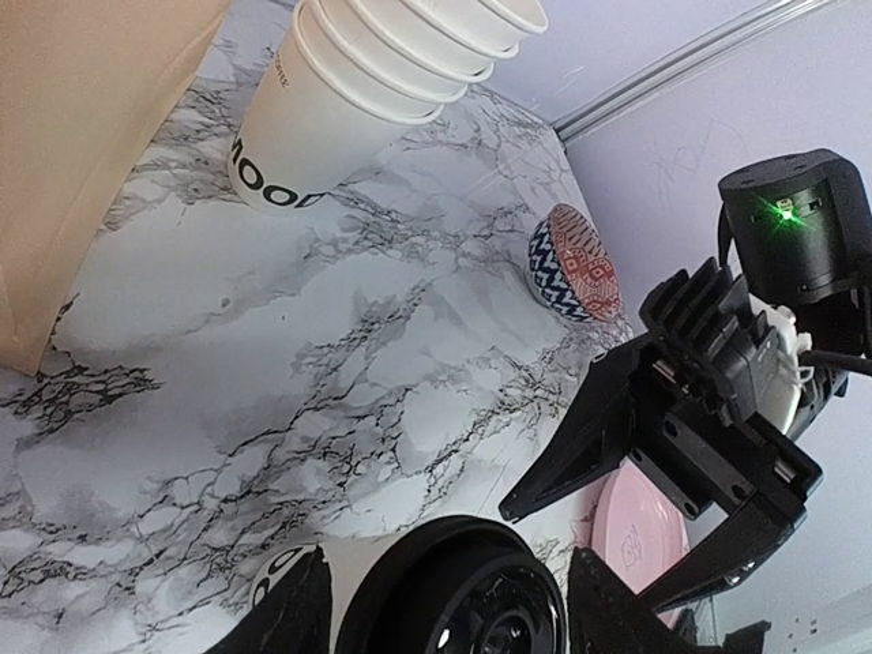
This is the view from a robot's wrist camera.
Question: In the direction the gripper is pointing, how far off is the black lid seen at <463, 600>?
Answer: 0.2 inches more.

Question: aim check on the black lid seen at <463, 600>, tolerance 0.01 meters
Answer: no

